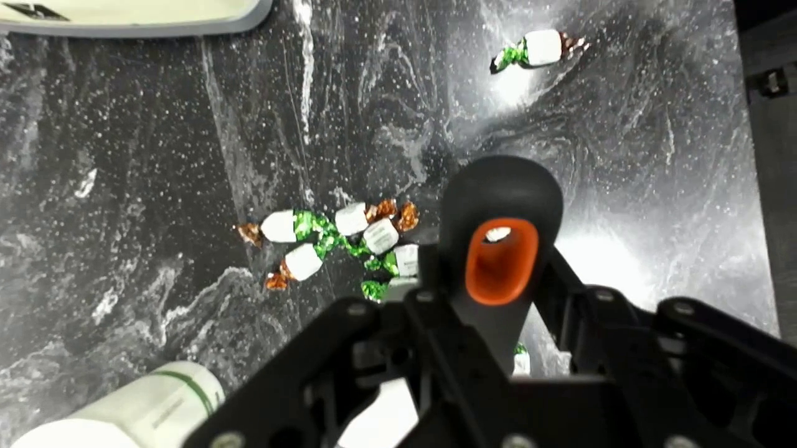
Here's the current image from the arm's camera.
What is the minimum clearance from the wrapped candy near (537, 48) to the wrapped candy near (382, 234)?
10.5cm.
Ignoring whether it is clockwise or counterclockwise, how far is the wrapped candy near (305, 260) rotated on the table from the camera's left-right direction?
41°.
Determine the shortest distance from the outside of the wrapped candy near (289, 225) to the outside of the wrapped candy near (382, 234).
1.9cm.
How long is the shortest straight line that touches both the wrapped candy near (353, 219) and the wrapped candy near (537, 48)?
11.0cm.
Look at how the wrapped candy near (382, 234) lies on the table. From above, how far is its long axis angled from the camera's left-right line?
31°.
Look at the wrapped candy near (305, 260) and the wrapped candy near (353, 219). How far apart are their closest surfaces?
1.9cm.
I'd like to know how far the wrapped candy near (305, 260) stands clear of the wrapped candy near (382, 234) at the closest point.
1.5cm.
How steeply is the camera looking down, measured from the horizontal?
84°.
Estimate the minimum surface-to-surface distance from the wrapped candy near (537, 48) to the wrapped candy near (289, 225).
15.3cm.
